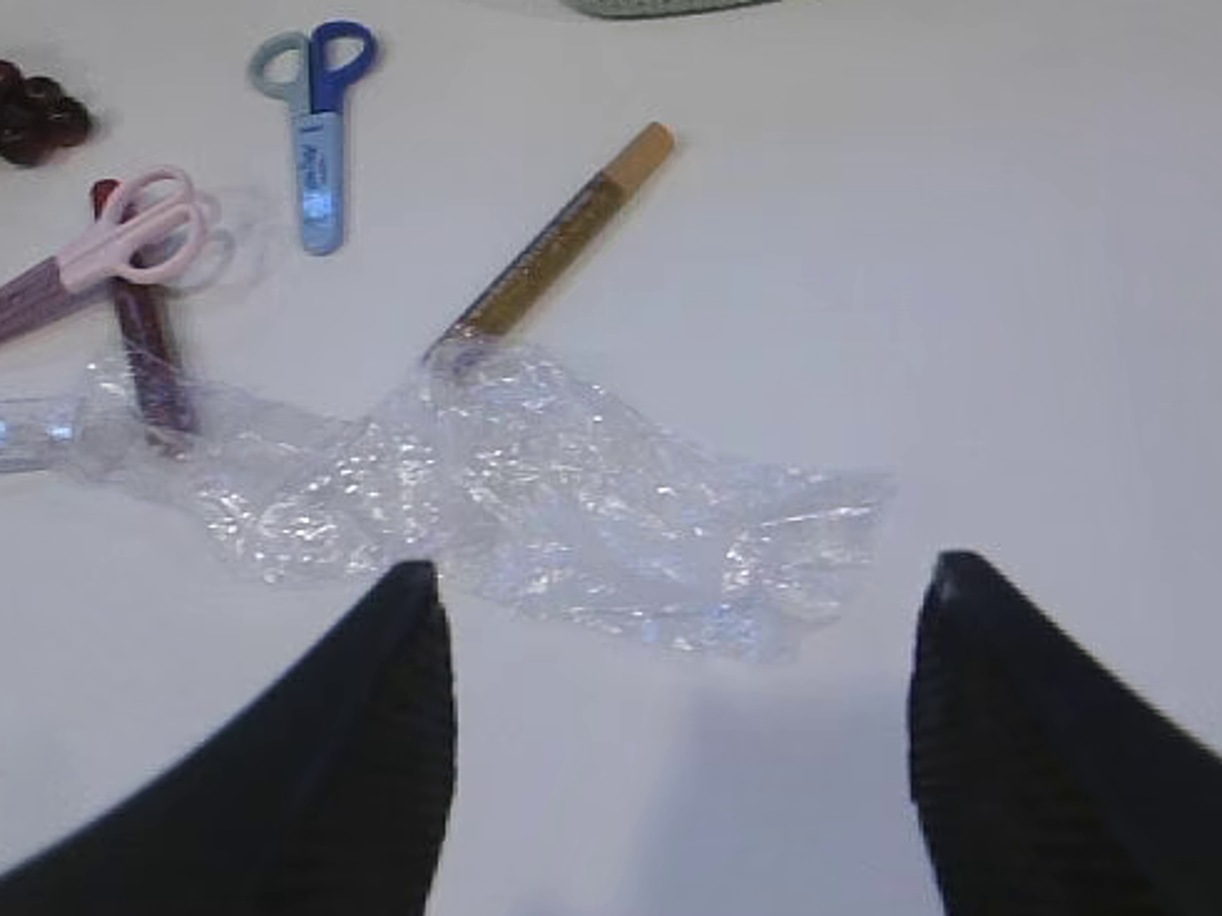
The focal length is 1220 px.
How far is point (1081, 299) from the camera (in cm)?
40.9
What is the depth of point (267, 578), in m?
0.379
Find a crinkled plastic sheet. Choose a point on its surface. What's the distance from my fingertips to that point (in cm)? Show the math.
Where the fingertips would meet: pixel (676, 593), depth ≈ 12.1 cm
Crinkled plastic sheet: pixel (501, 469), depth ≈ 39.2 cm
Ahead = object depth - fingertip depth = 39.2 - 12.1 = 27.1 cm
Right of the fingertips ≈ -5.9 cm
Down from the fingertips ≈ 1.7 cm
Distance = √(ahead² + right² + down²) = √(27.1² + (-5.9)² + 1.7²) = 27.8 cm
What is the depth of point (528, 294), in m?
0.425
